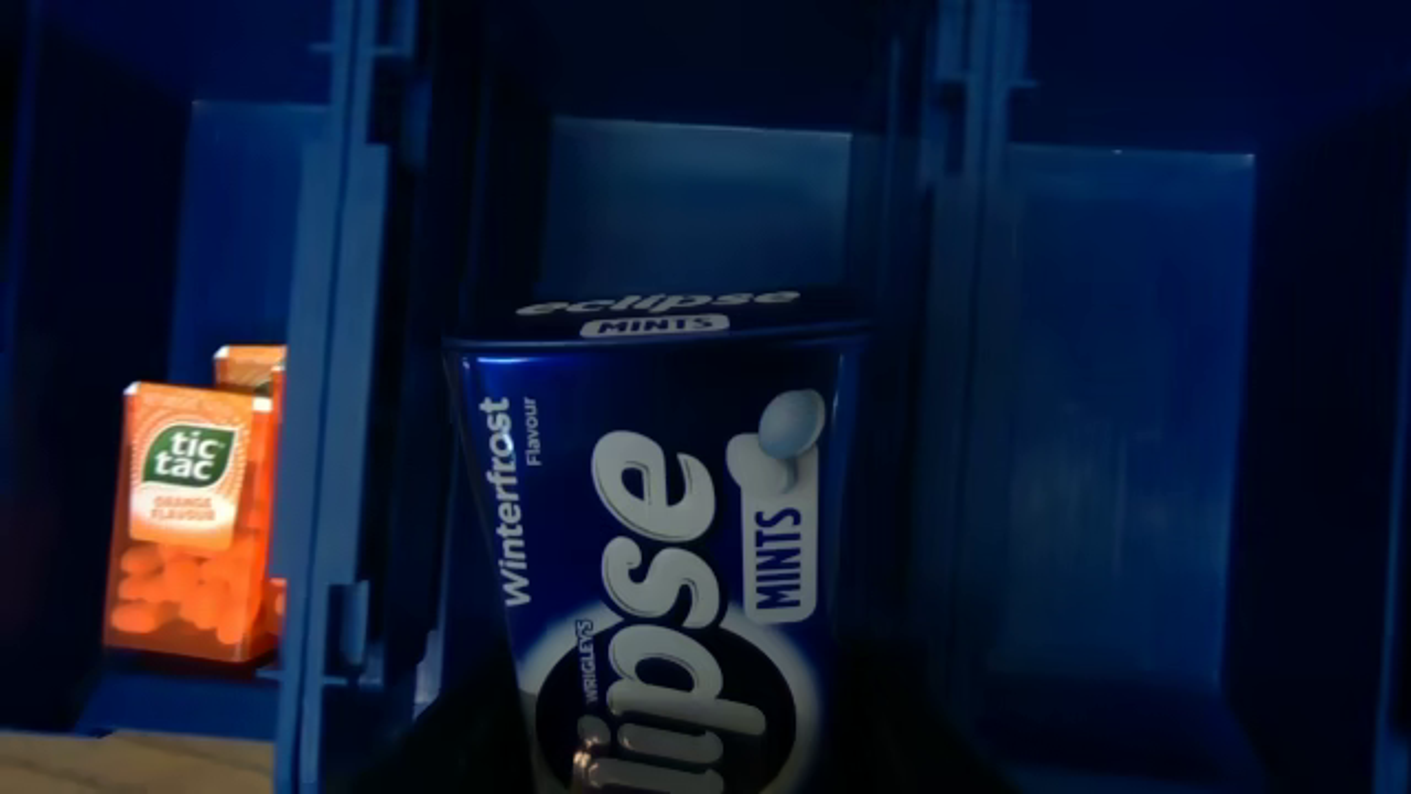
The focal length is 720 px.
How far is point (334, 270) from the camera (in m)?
0.11
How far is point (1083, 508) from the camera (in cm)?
18.4
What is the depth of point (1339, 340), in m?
0.15
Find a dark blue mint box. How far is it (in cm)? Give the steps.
Pixel: (664, 576)
Edge pixels: (492, 541), (841, 541)
Span in pixels = 841 − 492 = 349 px
Real span ≈ 3.3 cm
Depth = focal length × real span / span in pixels = 720 × 3.3 / 349 = 6.8 cm
